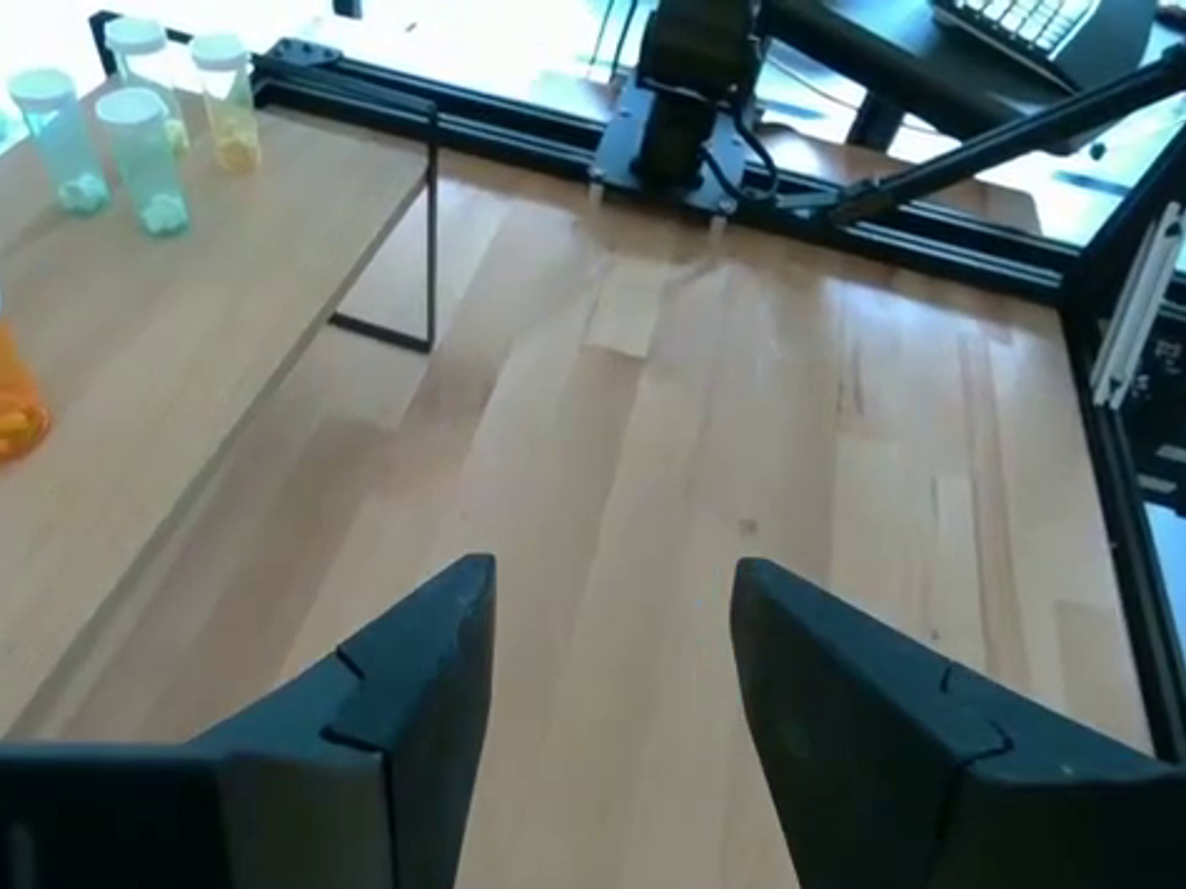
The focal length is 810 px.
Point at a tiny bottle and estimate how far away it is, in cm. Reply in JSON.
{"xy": [41, 88], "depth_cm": 33.9}
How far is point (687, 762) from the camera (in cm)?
41.4
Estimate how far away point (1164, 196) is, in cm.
60.9
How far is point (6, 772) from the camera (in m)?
0.034
